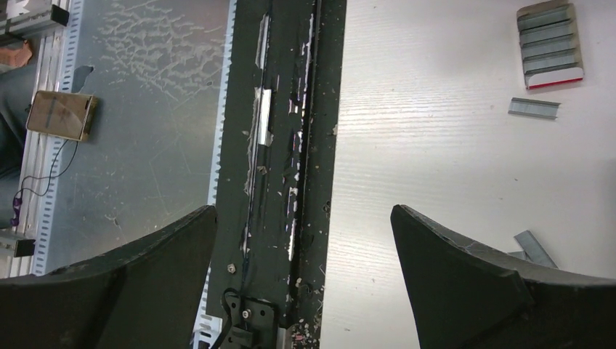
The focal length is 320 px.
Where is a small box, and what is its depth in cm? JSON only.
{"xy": [60, 115], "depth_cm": 53.5}
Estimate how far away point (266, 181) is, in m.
0.38
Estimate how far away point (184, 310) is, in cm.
11.0
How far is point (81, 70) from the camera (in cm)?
54.7
